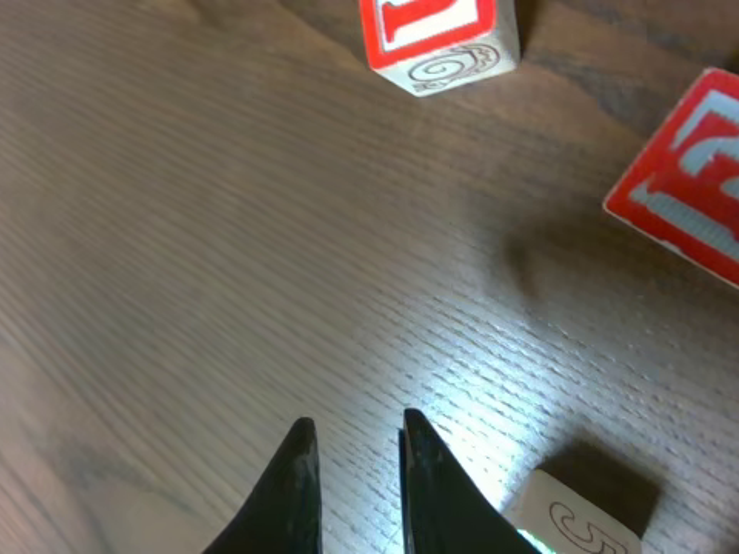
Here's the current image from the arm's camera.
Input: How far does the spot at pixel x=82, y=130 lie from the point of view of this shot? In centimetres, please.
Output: 20.9
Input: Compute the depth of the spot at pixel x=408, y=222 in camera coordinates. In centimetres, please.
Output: 14.9
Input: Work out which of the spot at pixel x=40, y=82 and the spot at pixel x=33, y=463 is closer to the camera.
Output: spot at pixel x=40, y=82
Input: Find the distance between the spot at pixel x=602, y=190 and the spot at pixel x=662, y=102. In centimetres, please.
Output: 2.3
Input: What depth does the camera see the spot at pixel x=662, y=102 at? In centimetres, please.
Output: 11.9
